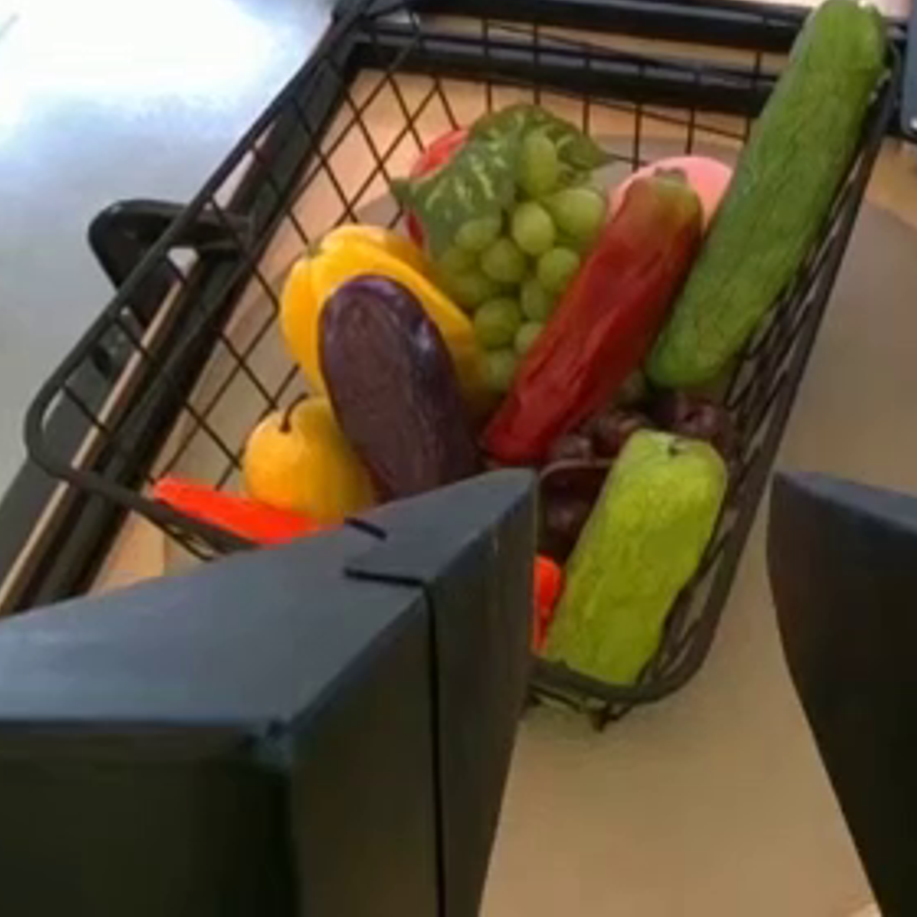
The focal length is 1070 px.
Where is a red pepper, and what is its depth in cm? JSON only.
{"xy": [594, 342], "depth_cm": 38.3}
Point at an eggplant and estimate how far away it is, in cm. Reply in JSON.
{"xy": [391, 374], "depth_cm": 35.5}
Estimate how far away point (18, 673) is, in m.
0.049
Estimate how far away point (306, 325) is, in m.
0.412
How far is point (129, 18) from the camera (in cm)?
201.2
